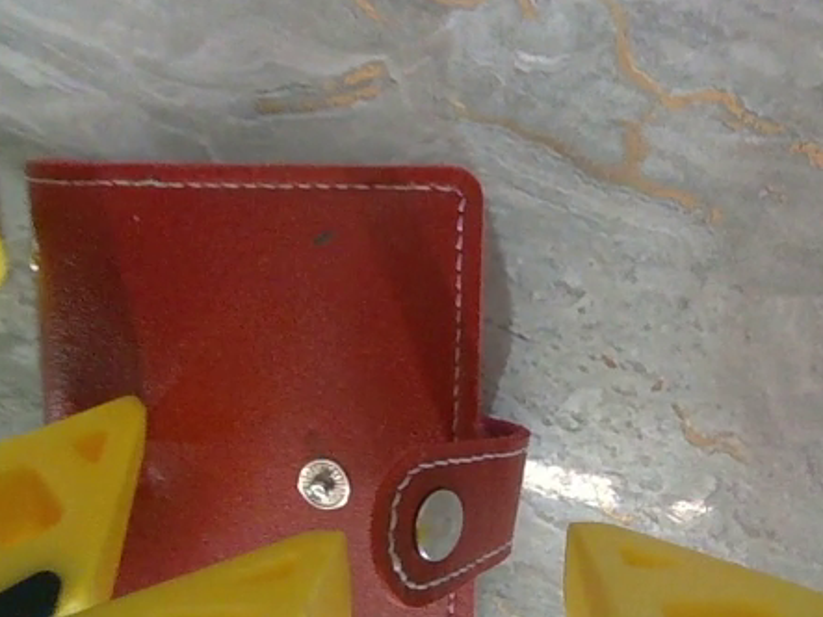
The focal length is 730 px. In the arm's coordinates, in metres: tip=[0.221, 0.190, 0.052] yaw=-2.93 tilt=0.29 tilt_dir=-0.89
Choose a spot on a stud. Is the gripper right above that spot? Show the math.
Stud: pixel (322, 484)
Spot straight below the gripper: (467, 523)
Error right in the image ≈ -0.026 m
Error up in the image ≈ -0.002 m
Image right, in the arm's axes = (cos(yaw), sin(yaw)) = (cos(-2.93), sin(-2.93)) = (-0.978, -0.210)
Image up, in the arm's axes = (-sin(yaw), cos(yaw)) = (0.210, -0.978)
Move = error right × image right + error up × image up = -0.026 × (-0.978, -0.210) + (-0.002) × (0.210, -0.978) = (0.025, 0.007) m
New position = tip + move = (0.221, 0.190) + (0.025, 0.007) = (0.246, 0.197) m
Length of the move = √(0.025² + 0.007²) = 0.026 m
Lined up (within 0.02 m)? 0.026 ≥ 0.02, so no
